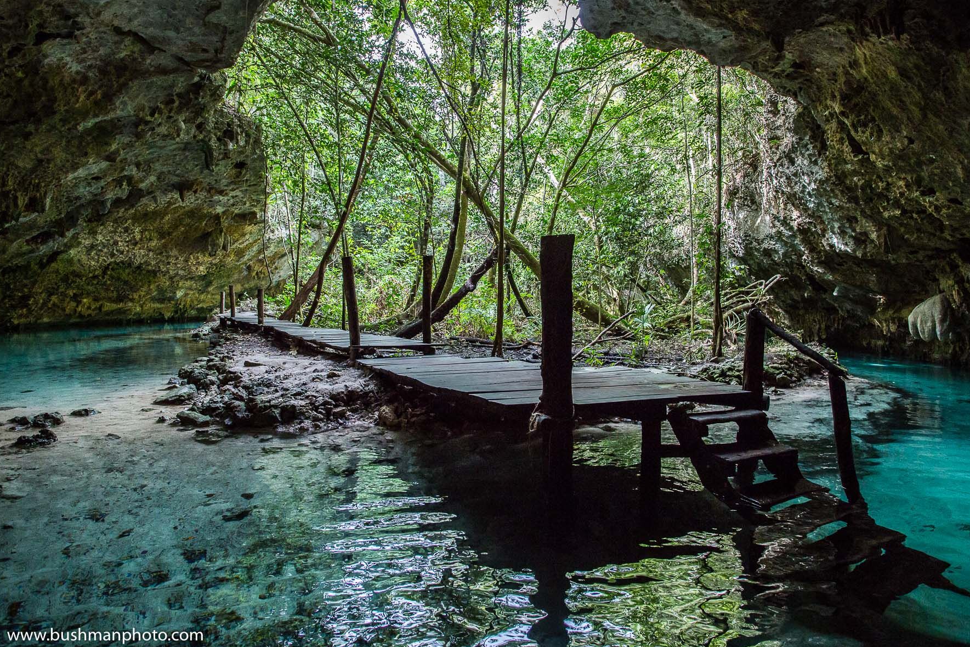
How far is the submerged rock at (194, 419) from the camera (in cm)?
556.6
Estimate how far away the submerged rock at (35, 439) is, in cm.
467.6
